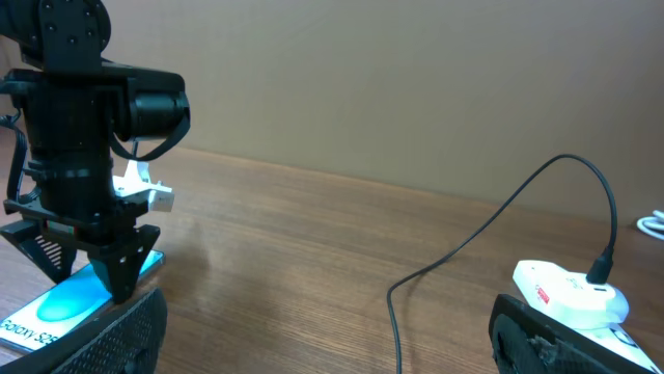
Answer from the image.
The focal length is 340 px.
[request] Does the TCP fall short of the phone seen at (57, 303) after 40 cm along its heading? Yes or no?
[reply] no
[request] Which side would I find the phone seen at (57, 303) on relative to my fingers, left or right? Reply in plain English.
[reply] To reach the phone seen at (57, 303), the hand has to go left.
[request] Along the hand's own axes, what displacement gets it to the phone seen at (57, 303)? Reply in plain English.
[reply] In the gripper frame, the offset from the fingertips to the phone seen at (57, 303) is 25.5 cm left, 15.9 cm down and 16.4 cm forward.
